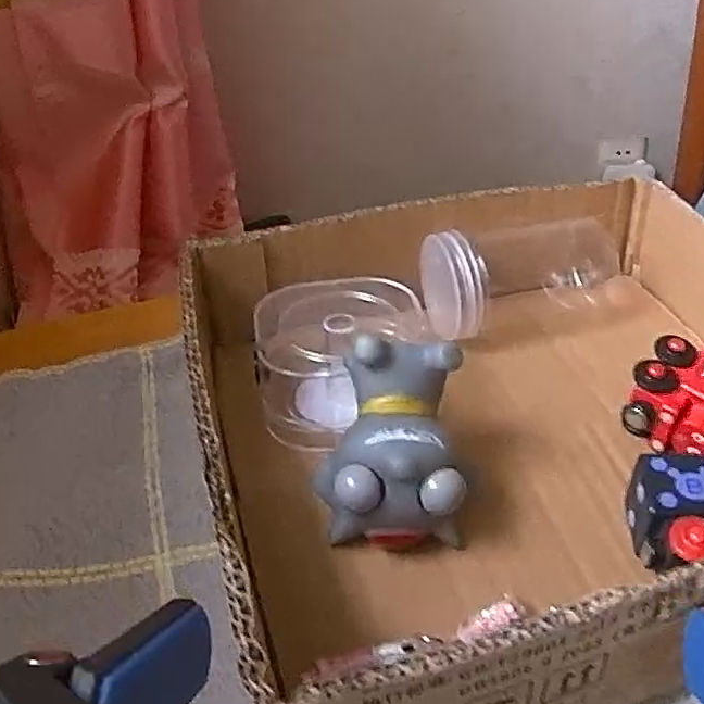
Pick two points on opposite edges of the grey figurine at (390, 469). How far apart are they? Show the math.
Real span ~ 7.2 cm
Endpoints: (384, 547), (402, 342)
Span in the image = sqrt((402 - 384)**2 + (547 - 342)**2) = 206 px
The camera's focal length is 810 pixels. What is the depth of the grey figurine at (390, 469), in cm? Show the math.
Distance = focal length * real span / span in the image = 810 * 7.2 / 206 = 28.3 cm
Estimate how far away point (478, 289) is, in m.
0.377
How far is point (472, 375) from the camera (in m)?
0.380
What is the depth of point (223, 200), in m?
0.866
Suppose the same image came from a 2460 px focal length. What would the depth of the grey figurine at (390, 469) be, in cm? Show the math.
Distance = focal length * real span / span in the image = 2460 * 7.2 / 206 = 86.0 cm
